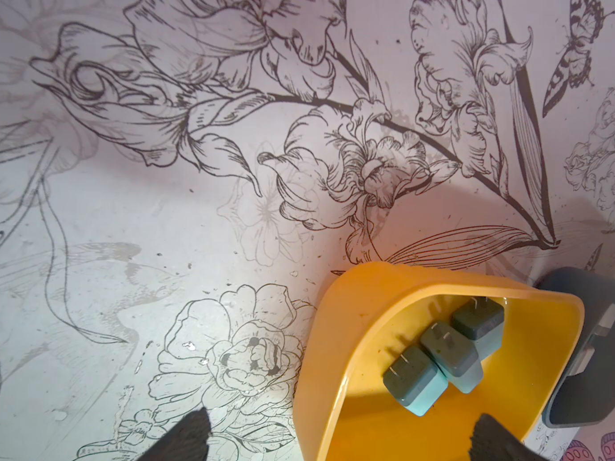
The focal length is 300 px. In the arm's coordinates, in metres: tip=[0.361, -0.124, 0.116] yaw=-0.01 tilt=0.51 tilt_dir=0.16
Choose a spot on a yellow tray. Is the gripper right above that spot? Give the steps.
Yellow tray: pixel (381, 456)
Spot straight below the gripper: (258, 290)
Error right in the image ≈ 0.071 m
Error up in the image ≈ -0.137 m
Image right, in the arm's axes = (cos(yaw), sin(yaw)) = (cos(-0.01), sin(-0.01)) = (1.000, -0.010)
Image up, in the arm's axes = (-sin(yaw), cos(yaw)) = (0.010, 1.000)
Move = error right · image right + error up · image up = 0.071 · (1.000, -0.010) + (-0.137) · (0.010, 1.000) = (0.070, -0.138) m
Goal = tip + move = (0.361, -0.124) + (0.070, -0.138) = (0.431, -0.262) m
Length of the move = √(0.070² + (-0.138)²) = 0.155 m
Lined up (within 0.02 m)? 0.155 ≥ 0.02, so no
